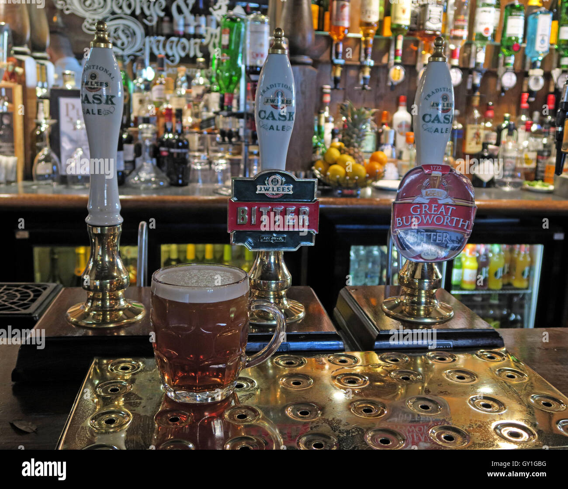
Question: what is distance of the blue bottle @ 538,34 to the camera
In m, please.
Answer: About 3.034 metres.

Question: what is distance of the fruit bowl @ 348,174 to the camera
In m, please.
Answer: About 2.534 metres.

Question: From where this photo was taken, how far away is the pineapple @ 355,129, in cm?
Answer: About 270.8 centimetres.

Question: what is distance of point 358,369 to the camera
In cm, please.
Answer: About 145.0 centimetres.

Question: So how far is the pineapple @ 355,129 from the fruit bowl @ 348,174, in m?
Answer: About 0.236 metres.

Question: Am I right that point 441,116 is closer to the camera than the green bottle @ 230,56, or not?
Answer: Yes.

